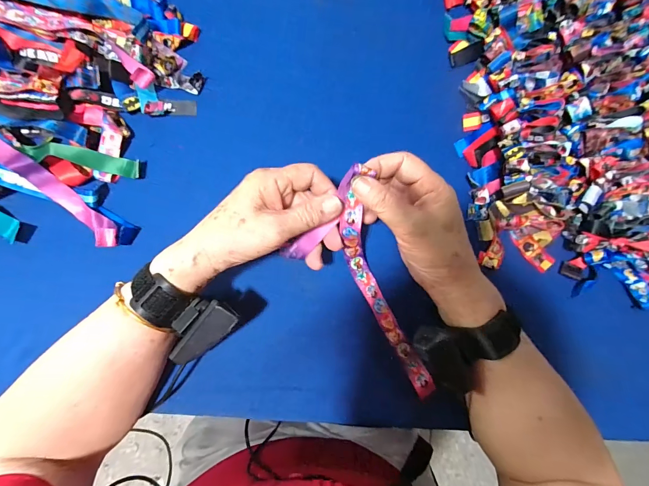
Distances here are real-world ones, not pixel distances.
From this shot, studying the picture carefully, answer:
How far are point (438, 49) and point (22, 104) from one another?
19.54 inches

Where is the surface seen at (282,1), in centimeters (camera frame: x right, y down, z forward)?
(-5.9, -33.5, 44.6)

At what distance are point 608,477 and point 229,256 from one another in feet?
1.21

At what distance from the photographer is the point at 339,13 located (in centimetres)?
45.4

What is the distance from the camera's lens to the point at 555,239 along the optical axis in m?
0.39

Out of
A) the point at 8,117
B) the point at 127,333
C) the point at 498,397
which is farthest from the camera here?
the point at 8,117

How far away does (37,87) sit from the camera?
343mm

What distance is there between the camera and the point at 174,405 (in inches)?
12.18

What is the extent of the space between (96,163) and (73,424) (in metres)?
0.25

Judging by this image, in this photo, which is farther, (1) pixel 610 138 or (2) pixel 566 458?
(1) pixel 610 138

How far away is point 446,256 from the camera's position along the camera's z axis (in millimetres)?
259

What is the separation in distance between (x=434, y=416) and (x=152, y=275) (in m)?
0.31

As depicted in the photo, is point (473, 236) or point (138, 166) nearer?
point (138, 166)

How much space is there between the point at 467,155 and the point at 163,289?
1.203 ft

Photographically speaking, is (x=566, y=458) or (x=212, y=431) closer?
(x=566, y=458)

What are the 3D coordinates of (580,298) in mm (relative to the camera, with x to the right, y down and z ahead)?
(314, 68, 393)

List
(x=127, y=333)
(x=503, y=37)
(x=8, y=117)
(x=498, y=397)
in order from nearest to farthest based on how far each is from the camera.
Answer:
(x=127, y=333) → (x=498, y=397) → (x=8, y=117) → (x=503, y=37)

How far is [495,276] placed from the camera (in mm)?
406

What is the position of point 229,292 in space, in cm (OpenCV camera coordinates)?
(-10.0, 5.3, 34.0)

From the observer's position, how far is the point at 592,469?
0.27m

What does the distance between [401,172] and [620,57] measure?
375 millimetres

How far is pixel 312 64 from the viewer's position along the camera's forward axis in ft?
1.40

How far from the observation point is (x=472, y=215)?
387 mm
